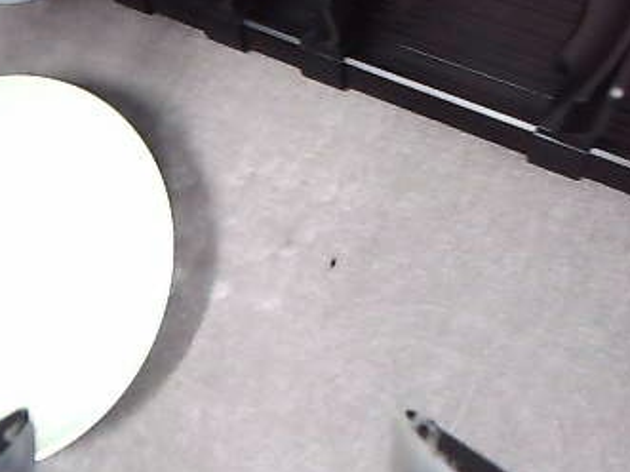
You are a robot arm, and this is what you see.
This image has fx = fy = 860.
Give the depth of the spot at pixel column 65, row 202 relative to the camera. [m]
0.432
Find the real distance, not the image one, between the spot at pixel column 244, row 345 and the spot at pixel column 545, row 2. [m]
0.204
What's the range from the camera to the spot at pixel column 56, row 52 (m)?
0.457
Could you check if the spot at pixel column 141, row 236 is closer to the camera than 0.2 m?
No.
In this picture, how far from the camera is the spot at pixel column 440, row 61 (m)?
0.399
how far between the spot at pixel column 65, row 202 and the spot at pixel column 191, row 82
[m]
0.089
Give the depth of the spot at pixel column 545, row 2 relative to the camera. [m]
0.397
